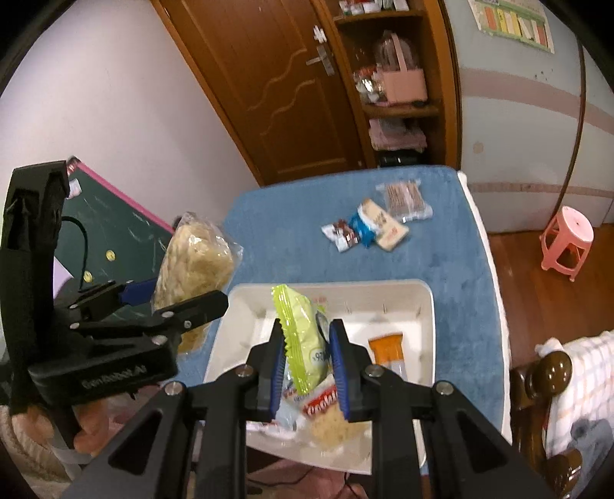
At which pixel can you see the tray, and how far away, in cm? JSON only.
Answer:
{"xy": [426, 307], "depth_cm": 28.7}

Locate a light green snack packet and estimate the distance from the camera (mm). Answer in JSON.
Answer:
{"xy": [303, 338], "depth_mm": 121}

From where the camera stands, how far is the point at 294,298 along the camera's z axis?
0.13 metres

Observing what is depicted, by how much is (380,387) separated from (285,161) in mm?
1734

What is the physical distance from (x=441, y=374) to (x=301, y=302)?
278 millimetres

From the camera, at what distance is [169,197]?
1.00m

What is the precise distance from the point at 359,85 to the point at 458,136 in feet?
1.96

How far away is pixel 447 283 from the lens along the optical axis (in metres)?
0.35

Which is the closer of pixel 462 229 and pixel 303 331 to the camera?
pixel 303 331

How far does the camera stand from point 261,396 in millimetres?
70

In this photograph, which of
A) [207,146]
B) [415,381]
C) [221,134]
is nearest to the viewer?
[415,381]

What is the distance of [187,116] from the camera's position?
40.87 inches

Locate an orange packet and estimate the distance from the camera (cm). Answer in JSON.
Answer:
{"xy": [386, 347], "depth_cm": 31.1}

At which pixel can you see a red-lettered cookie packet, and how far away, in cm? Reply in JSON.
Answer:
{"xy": [321, 397], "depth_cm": 26.8}

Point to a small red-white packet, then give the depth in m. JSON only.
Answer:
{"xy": [340, 234], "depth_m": 0.476}

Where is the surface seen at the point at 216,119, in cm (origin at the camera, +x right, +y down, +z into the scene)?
(-61.2, -97.0, 127.0)

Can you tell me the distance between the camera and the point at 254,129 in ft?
4.58

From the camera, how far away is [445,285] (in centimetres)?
34.8

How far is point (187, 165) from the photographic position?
3.594ft

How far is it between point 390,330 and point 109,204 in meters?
0.85

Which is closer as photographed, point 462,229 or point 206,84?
point 462,229

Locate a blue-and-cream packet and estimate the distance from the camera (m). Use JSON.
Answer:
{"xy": [378, 227], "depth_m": 0.433}

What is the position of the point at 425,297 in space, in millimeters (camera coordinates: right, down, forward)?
(158, 45, 284)
